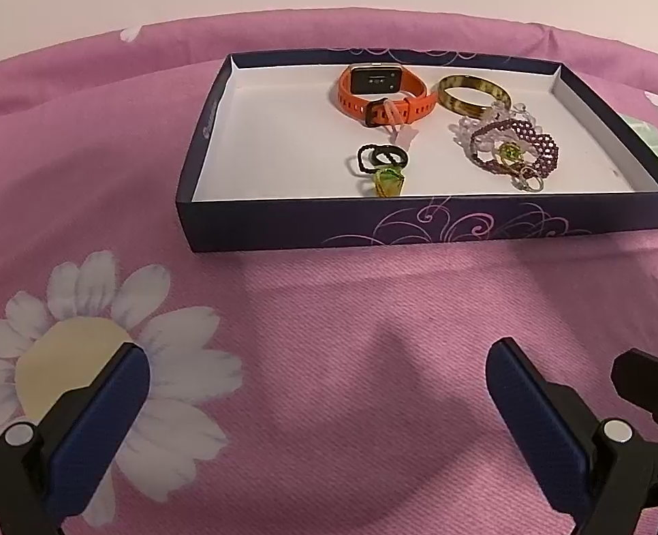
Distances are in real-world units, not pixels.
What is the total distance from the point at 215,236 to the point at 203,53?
0.254 metres

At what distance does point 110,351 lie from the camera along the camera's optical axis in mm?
160

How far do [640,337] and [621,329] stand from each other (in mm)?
13

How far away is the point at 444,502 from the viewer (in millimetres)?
125

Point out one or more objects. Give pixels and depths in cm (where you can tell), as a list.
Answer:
- gold bangle [469, 92]
- shallow dark blue box [435, 217]: 18.9 cm
- orange watch [381, 86]: 30.0 cm
- purple bead bracelet [513, 142]
- green pendant [384, 176]: 21.4 cm

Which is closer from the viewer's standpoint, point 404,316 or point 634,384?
point 634,384

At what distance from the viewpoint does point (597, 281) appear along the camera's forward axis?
0.187 meters

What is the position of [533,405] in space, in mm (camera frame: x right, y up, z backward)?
(45, -32, -82)

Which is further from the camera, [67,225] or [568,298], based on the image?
[67,225]

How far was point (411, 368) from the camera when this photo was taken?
16.1 centimetres

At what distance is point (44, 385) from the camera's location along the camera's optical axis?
0.145 meters

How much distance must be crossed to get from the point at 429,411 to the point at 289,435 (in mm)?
52

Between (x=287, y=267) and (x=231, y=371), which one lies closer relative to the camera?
(x=231, y=371)

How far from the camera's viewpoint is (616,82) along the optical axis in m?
0.345

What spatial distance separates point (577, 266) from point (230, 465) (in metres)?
0.189

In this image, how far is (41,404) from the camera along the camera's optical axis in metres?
0.139

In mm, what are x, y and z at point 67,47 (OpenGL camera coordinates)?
(-274, 223, -329)

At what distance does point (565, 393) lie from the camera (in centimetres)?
7.9
